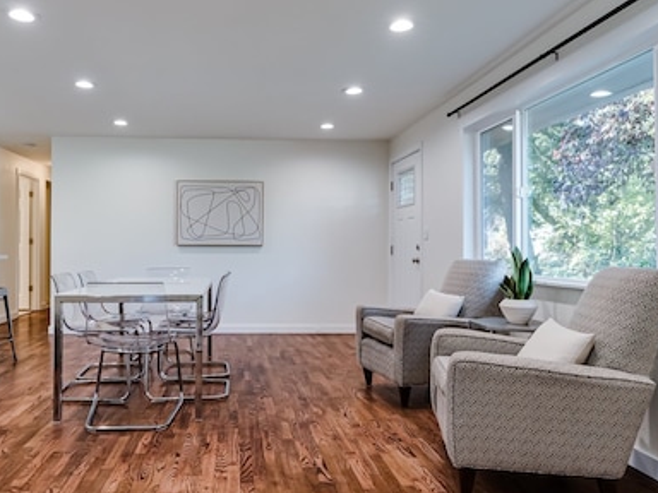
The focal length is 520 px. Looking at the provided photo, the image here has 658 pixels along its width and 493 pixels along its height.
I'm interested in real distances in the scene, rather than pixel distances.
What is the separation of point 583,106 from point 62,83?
3.64 metres

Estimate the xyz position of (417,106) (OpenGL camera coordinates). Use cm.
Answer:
(79, 128, -495)

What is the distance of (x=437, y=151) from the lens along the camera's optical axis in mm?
4955

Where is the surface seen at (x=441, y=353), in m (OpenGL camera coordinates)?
(0.56, -0.55, -2.74)

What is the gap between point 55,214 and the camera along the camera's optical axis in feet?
18.5

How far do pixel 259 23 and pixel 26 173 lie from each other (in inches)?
227

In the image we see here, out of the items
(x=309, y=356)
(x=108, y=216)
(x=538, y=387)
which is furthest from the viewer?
(x=108, y=216)

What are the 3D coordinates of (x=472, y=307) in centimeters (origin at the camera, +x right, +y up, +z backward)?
(92, -40, -356)

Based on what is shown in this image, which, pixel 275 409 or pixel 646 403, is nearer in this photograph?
pixel 646 403

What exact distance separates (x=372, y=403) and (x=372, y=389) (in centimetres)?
34

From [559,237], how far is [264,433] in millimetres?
2157

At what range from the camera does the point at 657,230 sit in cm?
256

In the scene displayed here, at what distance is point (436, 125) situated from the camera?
16.4 feet

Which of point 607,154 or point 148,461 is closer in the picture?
point 148,461

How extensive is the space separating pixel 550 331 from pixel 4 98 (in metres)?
4.52

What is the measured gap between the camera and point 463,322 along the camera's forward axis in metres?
3.23

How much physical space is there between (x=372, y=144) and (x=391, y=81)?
2.24 m

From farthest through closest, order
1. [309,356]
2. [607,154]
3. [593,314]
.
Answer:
[309,356]
[607,154]
[593,314]

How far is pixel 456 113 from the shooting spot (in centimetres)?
446

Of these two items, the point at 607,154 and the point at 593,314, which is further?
the point at 607,154

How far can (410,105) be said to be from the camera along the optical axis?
4887 mm

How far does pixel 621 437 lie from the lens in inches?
78.7

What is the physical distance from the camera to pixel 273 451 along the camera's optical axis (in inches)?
98.7
